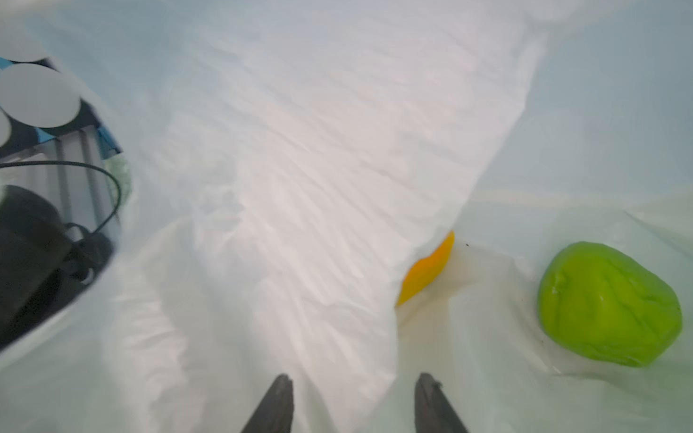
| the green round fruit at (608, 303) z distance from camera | 0.203 metres |
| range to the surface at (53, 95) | 0.423 metres |
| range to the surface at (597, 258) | 0.215 metres |
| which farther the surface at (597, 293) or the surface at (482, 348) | the surface at (482, 348) |
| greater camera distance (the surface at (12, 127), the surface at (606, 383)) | the surface at (12, 127) |
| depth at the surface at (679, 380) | 0.219 metres |
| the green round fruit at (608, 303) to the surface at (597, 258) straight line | 0.029 metres |
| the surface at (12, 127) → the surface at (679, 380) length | 0.730 metres |
